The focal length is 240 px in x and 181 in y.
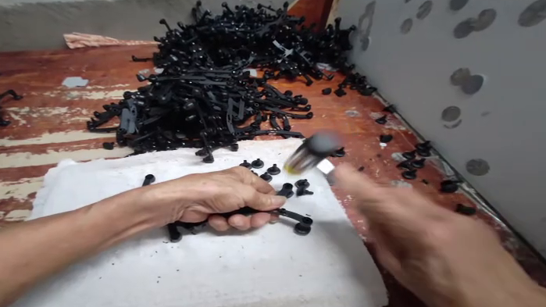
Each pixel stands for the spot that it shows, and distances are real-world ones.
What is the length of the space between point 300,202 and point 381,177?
5.19 inches

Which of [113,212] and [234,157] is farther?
[234,157]

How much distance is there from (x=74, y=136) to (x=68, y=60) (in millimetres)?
370

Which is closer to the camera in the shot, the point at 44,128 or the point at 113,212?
the point at 113,212

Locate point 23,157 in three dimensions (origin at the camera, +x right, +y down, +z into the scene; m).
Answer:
(-0.368, 0.006, 0.305)

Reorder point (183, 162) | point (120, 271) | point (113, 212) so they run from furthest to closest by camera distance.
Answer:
point (183, 162) → point (120, 271) → point (113, 212)

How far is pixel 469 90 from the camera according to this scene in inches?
13.12

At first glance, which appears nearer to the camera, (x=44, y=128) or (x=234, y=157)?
(x=234, y=157)

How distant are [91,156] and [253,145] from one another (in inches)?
9.34

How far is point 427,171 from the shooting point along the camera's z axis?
35.3 cm

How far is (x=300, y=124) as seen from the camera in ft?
1.358

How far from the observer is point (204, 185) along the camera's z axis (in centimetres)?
18.0

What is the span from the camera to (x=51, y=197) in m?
0.244

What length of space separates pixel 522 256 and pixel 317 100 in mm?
373

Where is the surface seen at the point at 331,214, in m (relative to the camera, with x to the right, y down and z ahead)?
(0.060, 0.086, 0.263)

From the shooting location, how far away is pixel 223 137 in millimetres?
332

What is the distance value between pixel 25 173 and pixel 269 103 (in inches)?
15.56

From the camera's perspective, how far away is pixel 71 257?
0.467ft

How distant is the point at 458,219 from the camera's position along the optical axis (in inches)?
6.47

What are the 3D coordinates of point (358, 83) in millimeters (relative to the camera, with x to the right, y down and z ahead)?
(157, -174, 520)

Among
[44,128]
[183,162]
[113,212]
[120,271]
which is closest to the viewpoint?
[113,212]

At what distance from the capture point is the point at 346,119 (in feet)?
1.429

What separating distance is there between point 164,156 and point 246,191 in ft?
0.529
